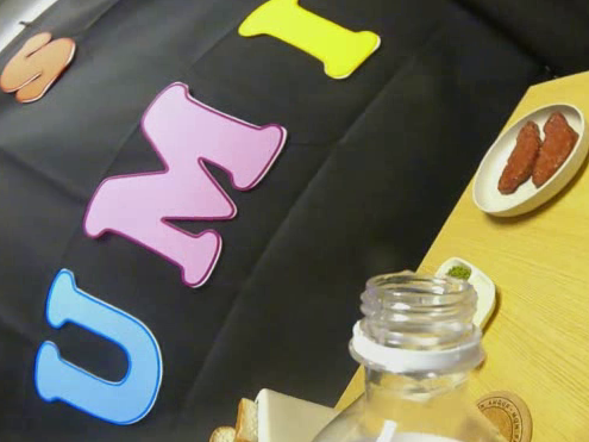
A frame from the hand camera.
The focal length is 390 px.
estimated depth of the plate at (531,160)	478mm
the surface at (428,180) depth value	730mm
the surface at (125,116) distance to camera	722mm
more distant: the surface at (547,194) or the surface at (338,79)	the surface at (338,79)
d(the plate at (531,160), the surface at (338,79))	424mm
